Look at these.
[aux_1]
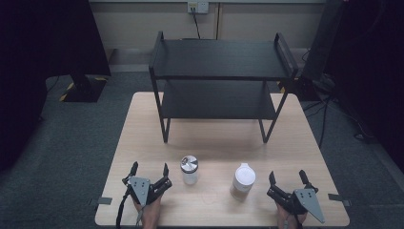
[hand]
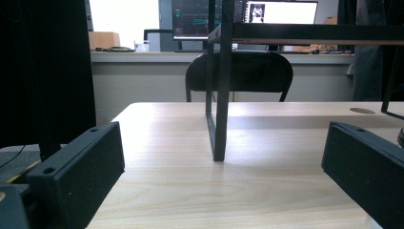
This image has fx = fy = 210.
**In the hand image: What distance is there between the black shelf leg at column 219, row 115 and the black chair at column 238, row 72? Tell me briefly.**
~58.7 centimetres

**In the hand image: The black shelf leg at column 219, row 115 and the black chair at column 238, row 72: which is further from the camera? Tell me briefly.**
Looks like the black chair.

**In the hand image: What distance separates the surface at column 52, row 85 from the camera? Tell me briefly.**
That's 113.5 centimetres.

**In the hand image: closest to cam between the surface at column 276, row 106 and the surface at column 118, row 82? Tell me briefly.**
The surface at column 276, row 106 sits closer.

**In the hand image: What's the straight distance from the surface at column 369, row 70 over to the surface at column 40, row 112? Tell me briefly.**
About 192.1 centimetres, straight-line.

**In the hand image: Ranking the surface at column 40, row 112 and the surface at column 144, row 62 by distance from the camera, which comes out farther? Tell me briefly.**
I think the surface at column 144, row 62.

